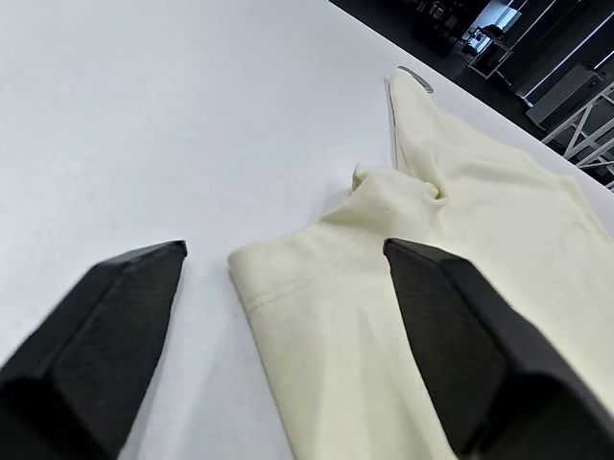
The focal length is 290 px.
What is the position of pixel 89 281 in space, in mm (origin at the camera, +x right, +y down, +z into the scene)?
(-47, 8, 63)

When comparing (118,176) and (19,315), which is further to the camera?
(118,176)

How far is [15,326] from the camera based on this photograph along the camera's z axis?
74mm

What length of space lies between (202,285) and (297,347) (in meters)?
0.039

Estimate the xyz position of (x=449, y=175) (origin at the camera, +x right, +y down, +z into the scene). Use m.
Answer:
(0.124, -0.058, 0.252)

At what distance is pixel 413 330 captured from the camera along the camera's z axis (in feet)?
0.266

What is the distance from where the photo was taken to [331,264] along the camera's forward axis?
0.411 feet

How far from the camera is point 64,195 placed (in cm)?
9.9

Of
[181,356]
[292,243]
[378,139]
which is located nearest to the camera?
[181,356]

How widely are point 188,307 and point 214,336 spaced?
1.3 centimetres

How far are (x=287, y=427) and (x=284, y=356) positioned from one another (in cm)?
2.0

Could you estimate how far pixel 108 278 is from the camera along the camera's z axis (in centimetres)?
6.3

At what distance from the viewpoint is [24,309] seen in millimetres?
78

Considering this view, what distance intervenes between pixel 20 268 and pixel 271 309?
74 mm

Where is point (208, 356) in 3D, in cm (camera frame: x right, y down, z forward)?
(-3.0, 3.5, 9.0)

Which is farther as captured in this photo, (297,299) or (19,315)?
(297,299)

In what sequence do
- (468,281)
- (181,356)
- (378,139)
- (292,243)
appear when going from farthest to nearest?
1. (378,139)
2. (292,243)
3. (181,356)
4. (468,281)

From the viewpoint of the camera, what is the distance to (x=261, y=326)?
100 millimetres

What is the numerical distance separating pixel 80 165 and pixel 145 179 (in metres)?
0.022

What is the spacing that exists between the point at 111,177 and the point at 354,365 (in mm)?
114

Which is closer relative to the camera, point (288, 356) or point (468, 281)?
point (468, 281)

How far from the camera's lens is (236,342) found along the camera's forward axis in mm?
95

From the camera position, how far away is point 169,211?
11.1 cm
